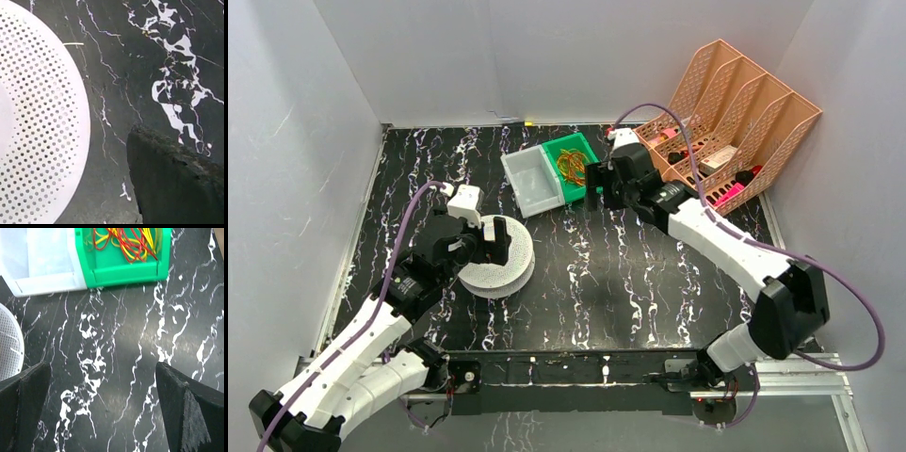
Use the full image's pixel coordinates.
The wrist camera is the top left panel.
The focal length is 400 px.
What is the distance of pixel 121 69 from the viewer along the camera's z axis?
37.8 centimetres

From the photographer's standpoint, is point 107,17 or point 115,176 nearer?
point 115,176

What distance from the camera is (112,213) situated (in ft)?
1.16

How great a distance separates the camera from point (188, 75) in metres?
0.40

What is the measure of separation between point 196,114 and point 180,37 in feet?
0.25

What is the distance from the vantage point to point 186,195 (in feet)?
0.35

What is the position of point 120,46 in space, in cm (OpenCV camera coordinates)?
(0.6, -6.2, 38.1)

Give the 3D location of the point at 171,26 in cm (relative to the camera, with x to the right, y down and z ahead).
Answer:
(5.5, -8.4, 40.3)

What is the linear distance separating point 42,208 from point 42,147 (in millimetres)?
40

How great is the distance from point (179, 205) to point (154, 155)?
2.0 centimetres

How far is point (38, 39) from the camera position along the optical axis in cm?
28.6

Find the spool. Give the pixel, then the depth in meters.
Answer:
[35, 78], 0.281 meters

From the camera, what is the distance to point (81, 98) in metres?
0.29

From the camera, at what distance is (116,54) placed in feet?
1.24

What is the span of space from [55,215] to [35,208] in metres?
0.01

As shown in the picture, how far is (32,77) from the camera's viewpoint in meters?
0.28

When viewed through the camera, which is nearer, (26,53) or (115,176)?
(26,53)

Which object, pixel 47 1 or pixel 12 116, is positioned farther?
pixel 47 1
